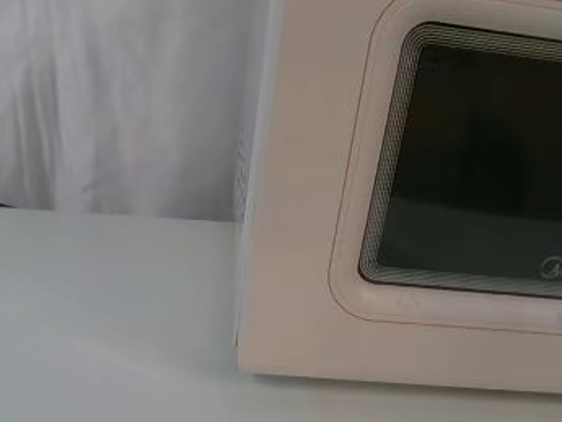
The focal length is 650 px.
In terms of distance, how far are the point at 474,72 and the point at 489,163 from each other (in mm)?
45

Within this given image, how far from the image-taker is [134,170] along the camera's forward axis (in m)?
0.61

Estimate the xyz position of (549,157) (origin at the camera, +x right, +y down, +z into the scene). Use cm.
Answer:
(12.7, -2.5, 30.6)

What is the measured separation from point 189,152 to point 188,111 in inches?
1.49

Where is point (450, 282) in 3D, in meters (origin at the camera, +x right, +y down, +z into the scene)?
(0.087, 0.037, 0.329)

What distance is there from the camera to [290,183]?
296 mm

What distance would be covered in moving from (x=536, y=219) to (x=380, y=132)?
0.315ft

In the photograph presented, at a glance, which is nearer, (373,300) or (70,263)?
(373,300)

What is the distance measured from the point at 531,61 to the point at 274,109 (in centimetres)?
11.4

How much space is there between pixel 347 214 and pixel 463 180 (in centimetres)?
5.7

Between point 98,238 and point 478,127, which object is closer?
point 478,127

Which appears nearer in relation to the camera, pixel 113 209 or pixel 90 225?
pixel 90 225

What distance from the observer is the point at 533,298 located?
337mm

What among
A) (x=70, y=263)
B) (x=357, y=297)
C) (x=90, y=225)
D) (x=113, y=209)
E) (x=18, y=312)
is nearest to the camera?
(x=357, y=297)

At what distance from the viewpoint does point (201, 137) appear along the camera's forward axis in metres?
0.60

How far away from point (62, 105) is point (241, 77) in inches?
6.29

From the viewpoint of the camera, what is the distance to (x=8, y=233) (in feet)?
1.61

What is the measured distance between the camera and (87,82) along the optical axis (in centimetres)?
57.5

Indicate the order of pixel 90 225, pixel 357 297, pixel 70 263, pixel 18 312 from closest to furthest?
pixel 357 297, pixel 18 312, pixel 70 263, pixel 90 225

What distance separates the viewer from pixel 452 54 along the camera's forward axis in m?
0.28

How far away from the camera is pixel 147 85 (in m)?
0.58

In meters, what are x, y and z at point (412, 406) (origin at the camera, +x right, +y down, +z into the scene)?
(0.073, 0.109, 0.351)

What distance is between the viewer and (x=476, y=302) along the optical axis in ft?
1.08
